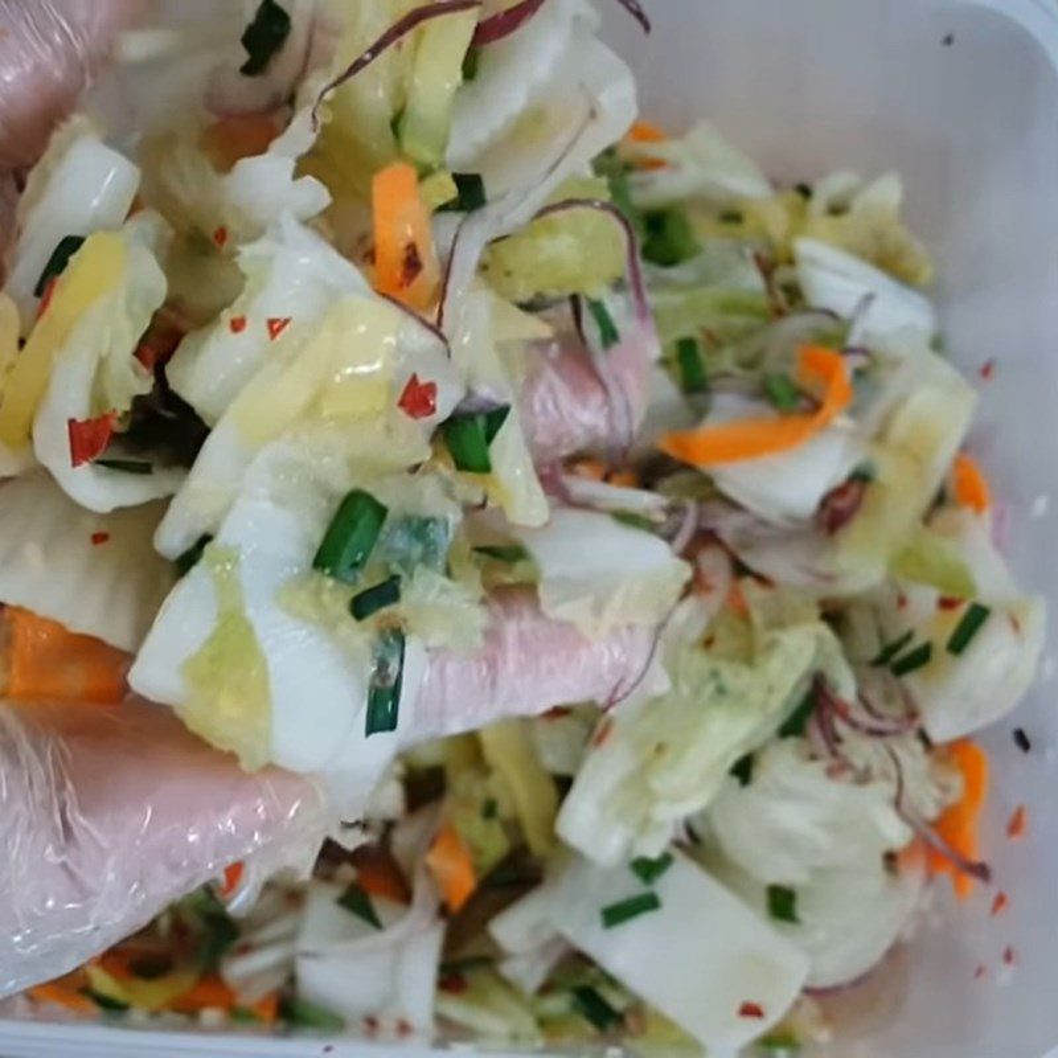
The segment joining the shredded carrot near 770,429 and the green vegetable piece near 386,683 has a length of 95 millimeters.
In real life, the green vegetable piece near 386,683 is about 13 millimeters long.
A grasp on the green vegetable piece near 386,683 requires a jaw opening of about 4 millimeters.
